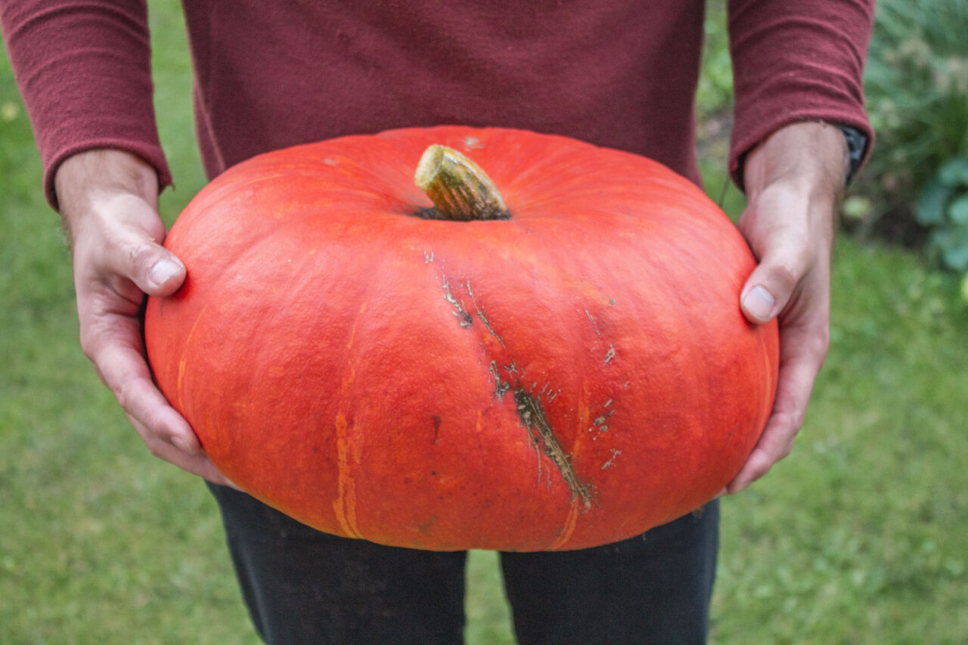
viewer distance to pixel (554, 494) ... 748 millimeters.
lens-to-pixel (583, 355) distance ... 746 millimeters.
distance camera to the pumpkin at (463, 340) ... 734 millimeters.
